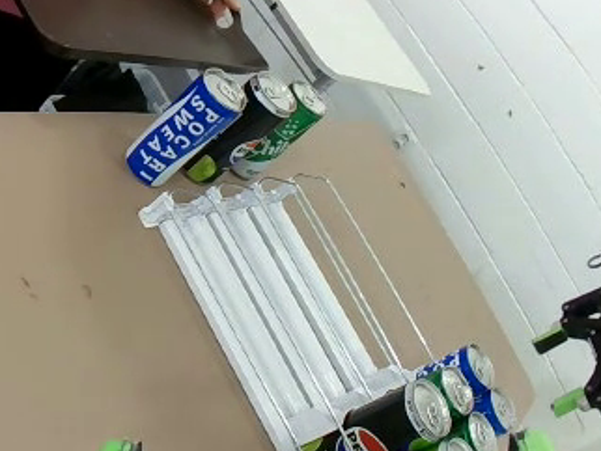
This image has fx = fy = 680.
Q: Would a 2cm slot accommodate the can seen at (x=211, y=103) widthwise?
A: No
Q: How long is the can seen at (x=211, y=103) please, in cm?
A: 13.3cm
